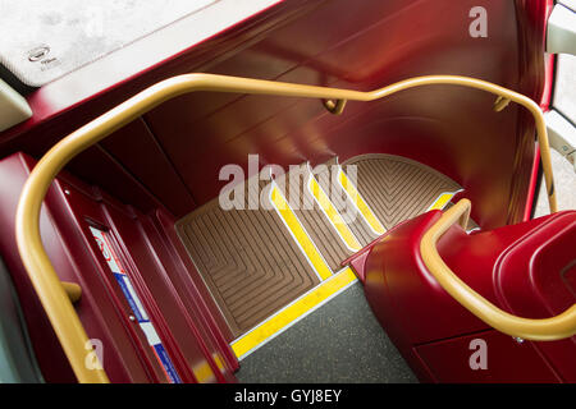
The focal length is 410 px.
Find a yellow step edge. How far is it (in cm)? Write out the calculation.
Position in the image: (293, 312)
Edges: (234, 352), (352, 272)
Size in pixels = √((352 - 234)² + (352 - 272)²) = 143 px
Actual size ≈ 56.0 cm
Distance from the camera = focal length × actual size / size in pixels = 410 × 56.0 / 143 = 160.6 cm
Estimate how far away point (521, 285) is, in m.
0.908
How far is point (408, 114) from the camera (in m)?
2.048
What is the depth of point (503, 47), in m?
1.701
